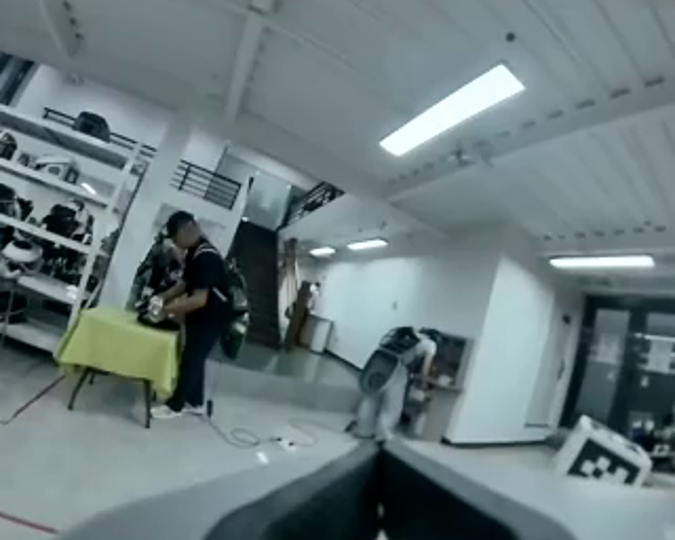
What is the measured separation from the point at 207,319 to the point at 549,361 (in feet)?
15.32

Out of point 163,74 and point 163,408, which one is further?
point 163,74

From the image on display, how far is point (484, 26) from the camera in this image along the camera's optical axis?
153.6cm

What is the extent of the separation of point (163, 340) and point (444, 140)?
2.83m

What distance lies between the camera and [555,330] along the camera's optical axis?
4.16 meters

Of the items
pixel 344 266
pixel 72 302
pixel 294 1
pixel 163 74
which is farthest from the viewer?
pixel 344 266

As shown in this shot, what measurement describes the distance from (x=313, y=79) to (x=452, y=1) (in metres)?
1.36

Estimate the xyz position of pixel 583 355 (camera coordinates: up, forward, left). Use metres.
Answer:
(-1.411, 4.342, -4.117)

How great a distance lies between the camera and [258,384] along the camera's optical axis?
3.32 meters

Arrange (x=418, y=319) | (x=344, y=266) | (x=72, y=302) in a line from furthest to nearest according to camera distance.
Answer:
(x=344, y=266) → (x=418, y=319) → (x=72, y=302)

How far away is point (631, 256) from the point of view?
251.3 centimetres

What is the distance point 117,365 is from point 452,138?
318.4 centimetres

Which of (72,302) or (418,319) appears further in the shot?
(418,319)

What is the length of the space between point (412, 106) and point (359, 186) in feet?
4.72

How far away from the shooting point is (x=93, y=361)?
1721 mm

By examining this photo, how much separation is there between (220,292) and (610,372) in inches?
220.27

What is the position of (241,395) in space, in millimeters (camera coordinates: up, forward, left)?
(-1347, 3240, 1053)

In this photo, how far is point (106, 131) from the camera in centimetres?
250.2

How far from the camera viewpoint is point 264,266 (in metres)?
6.48

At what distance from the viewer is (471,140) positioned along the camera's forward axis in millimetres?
2604

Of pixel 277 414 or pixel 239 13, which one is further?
pixel 277 414

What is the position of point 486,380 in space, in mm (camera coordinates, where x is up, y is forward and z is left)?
(-1359, 3508, -1817)

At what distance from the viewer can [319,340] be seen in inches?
217.05
